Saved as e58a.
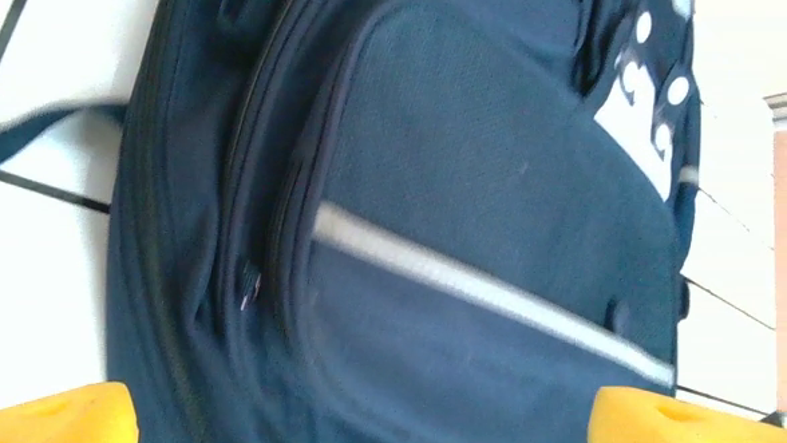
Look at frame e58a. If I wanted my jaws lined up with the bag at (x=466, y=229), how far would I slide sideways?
Right: 1.6 inches.

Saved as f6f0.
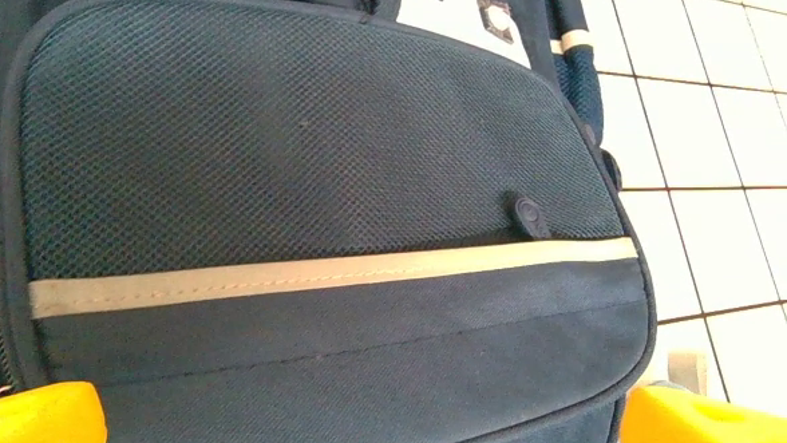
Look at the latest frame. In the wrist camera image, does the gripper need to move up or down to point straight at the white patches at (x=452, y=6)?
Up.

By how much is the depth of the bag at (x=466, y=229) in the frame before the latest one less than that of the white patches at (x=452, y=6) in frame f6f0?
1.8 inches.

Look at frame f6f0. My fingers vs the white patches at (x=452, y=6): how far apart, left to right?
Right: 1.7 inches.

